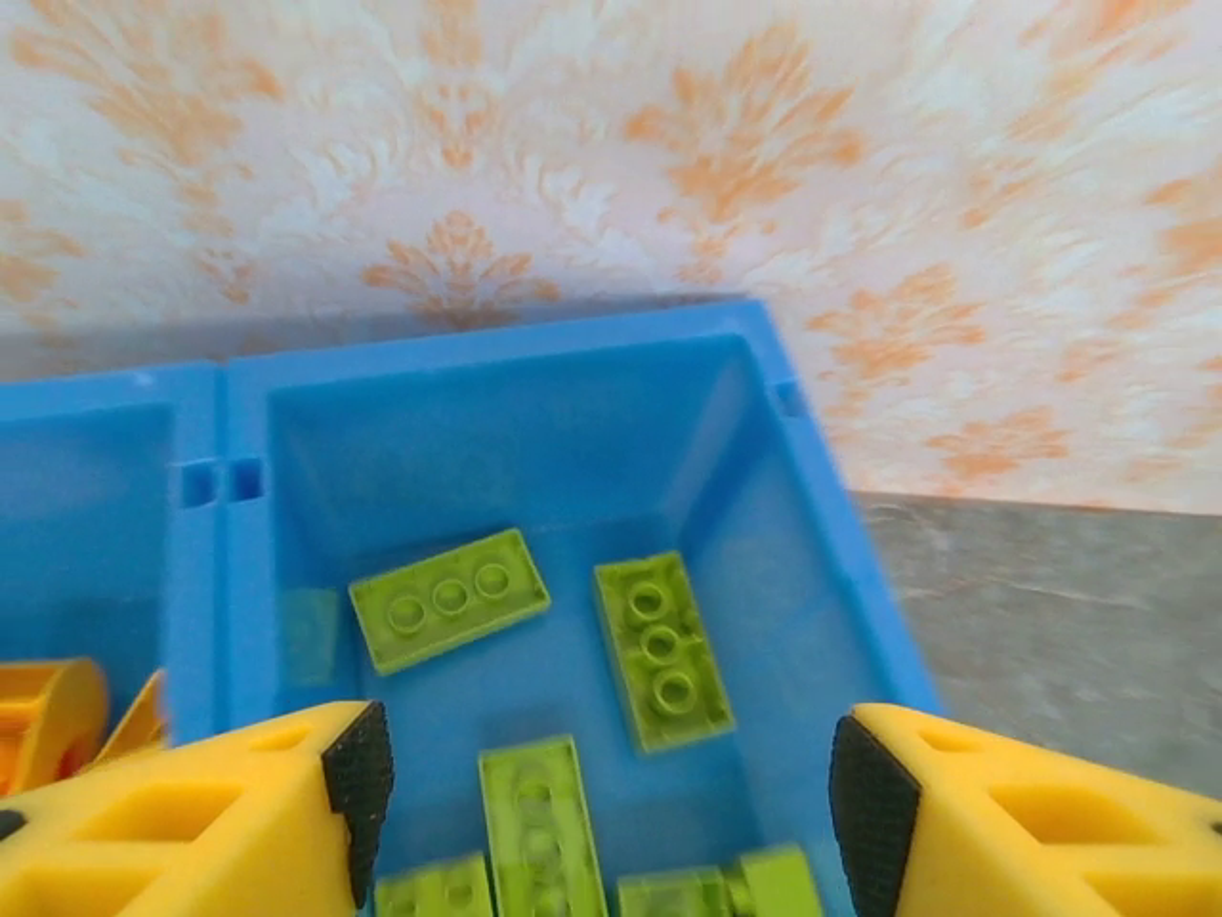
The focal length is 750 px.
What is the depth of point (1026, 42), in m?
0.166
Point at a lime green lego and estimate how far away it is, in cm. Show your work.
Position in the image: (422, 610)
Edges: (363, 630), (537, 571)
Span in the image = √((537 − 363)² + (630 − 571)²) = 184 px
Actual span ≈ 6.3 cm
Depth = focal length × actual span ÷ span in the image = 750 × 6.3 ÷ 184 = 25.7 cm
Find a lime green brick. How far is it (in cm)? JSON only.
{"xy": [770, 883], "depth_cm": 21.6}
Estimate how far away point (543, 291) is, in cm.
23.5
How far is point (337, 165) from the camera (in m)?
0.197
